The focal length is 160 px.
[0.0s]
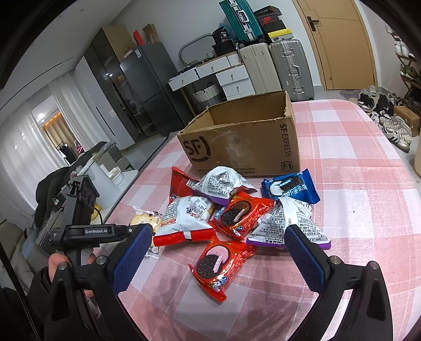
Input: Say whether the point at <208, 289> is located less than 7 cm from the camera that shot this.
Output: no
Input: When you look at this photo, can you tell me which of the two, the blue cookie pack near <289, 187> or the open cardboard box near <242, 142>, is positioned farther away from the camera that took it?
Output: the open cardboard box
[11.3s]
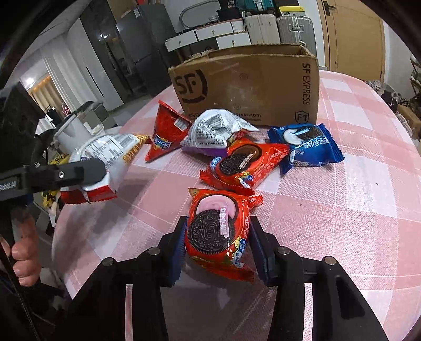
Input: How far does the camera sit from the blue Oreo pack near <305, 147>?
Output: 15.8 cm
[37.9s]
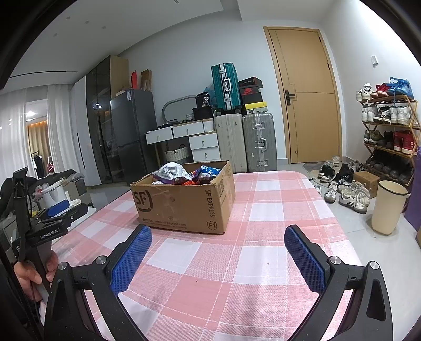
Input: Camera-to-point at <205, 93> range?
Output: 205.8 cm
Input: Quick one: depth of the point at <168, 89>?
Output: 254.0 cm
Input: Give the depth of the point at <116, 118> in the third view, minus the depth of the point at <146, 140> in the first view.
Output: -89.0 cm
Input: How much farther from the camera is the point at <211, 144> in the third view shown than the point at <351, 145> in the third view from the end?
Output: 194.3 cm
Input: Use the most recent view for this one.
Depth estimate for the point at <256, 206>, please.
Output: 42.8 cm
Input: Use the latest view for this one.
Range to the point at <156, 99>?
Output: 264.7 cm
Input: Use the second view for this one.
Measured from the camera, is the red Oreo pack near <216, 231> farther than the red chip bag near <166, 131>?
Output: no
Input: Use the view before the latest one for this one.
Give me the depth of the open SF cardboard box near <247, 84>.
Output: 18.9 cm
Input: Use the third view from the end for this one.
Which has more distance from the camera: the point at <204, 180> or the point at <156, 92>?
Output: the point at <156, 92>
